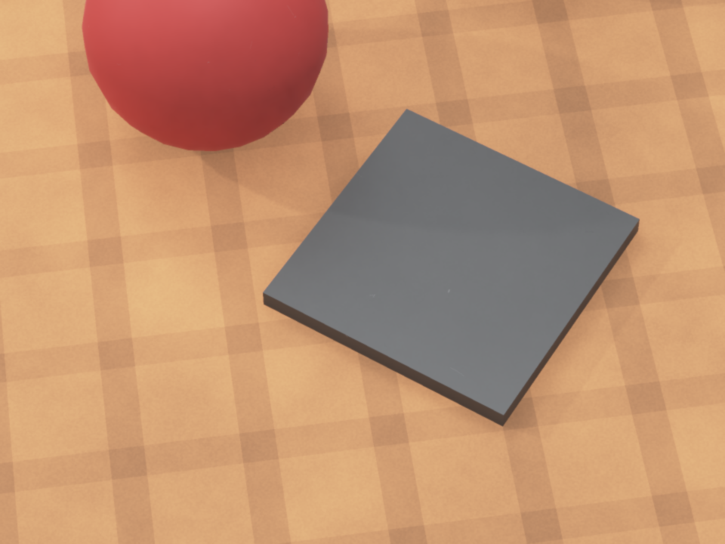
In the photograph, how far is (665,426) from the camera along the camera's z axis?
2.490 feet

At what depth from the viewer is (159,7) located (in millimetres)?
768

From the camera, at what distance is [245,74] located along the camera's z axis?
2.532ft

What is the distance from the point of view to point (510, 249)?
0.788 metres

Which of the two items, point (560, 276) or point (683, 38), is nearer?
point (560, 276)

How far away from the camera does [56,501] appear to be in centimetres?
74.5

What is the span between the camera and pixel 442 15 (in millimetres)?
851

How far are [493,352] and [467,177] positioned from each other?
0.213 ft

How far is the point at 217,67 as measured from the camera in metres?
0.769

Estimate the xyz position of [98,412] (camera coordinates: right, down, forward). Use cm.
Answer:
(-7.7, 4.1, 76.3)

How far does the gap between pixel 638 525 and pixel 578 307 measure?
0.072 metres

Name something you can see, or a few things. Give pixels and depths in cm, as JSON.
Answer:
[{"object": "tile", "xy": [452, 265], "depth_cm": 78.5}]

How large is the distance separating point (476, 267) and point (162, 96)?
0.350ft

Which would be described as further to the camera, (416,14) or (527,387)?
(416,14)

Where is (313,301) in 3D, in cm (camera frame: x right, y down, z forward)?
(-1.5, 0.9, 77.8)

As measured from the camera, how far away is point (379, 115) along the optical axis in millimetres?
827

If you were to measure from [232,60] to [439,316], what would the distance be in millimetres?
97
